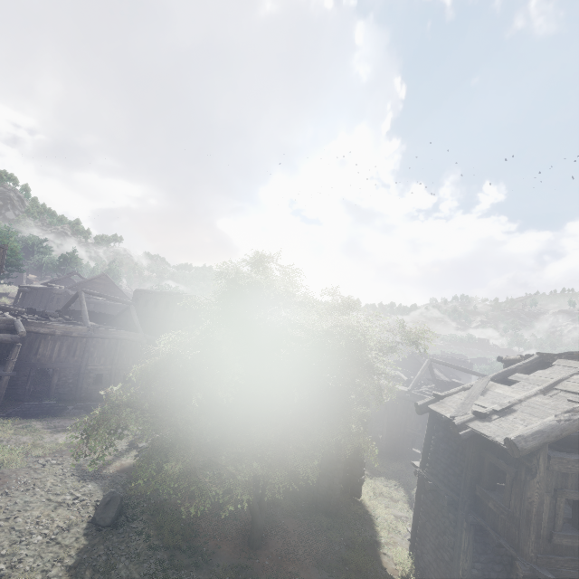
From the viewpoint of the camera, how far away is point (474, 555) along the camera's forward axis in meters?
9.91

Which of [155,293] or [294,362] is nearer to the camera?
[294,362]

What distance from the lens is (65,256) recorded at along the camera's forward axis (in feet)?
198

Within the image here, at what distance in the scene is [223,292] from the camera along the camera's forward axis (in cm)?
959

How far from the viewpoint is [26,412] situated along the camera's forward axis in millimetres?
18438

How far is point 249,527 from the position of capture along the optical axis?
12430 mm

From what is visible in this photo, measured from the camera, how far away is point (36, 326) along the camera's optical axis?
21.5 m

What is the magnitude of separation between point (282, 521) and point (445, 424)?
8590 millimetres

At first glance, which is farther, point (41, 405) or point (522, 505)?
point (41, 405)

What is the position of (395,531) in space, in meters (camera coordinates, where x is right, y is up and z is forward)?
(5.44, -12.40, 14.83)

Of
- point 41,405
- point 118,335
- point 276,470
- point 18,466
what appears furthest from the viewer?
point 118,335

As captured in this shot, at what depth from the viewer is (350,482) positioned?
17547 mm

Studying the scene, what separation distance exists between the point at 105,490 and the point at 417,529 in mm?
13592

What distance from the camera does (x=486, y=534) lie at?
394 inches

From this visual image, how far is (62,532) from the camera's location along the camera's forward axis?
32.8 feet

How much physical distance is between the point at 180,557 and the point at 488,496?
10.7 meters

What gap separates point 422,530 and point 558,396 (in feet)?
24.9

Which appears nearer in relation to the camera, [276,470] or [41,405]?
[276,470]

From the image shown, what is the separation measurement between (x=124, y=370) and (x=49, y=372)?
753cm

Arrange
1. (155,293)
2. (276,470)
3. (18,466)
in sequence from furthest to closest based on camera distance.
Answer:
(155,293) → (18,466) → (276,470)

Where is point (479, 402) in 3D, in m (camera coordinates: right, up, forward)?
(7.50, -4.44, 11.41)

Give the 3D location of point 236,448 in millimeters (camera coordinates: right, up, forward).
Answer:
(-1477, -4430, 8078)

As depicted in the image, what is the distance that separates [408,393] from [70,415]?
88.3 feet
